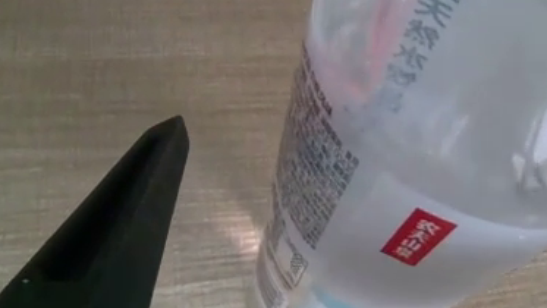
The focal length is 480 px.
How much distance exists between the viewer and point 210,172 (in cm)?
20.4

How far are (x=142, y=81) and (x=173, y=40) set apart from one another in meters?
0.029

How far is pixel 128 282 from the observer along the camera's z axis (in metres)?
0.087

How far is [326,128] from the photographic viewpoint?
0.210 feet

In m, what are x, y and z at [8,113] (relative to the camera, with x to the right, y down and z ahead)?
(-0.108, -0.017, 0.209)

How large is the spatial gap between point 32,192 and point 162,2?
0.383ft

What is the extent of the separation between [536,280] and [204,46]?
19.0 cm

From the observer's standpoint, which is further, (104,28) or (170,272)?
(104,28)

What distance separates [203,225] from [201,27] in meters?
0.109

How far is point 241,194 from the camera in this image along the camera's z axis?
20.0 cm

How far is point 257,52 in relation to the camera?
242mm

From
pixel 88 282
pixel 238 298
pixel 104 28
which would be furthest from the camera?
pixel 104 28

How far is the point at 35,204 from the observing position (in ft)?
0.620

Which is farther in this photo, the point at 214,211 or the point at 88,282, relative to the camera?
the point at 214,211

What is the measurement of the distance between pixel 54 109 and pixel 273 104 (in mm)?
93

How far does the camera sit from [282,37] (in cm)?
24.9

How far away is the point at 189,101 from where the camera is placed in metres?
0.222

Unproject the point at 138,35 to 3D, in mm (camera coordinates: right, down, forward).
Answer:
(-65, -57, 239)

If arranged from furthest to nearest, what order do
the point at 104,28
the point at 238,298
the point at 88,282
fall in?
the point at 104,28 > the point at 238,298 > the point at 88,282

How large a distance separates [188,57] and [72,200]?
85mm

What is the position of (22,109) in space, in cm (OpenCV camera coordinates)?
(-10.4, -1.9, 21.1)

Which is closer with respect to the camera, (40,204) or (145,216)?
(145,216)

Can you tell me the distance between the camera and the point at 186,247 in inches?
7.32
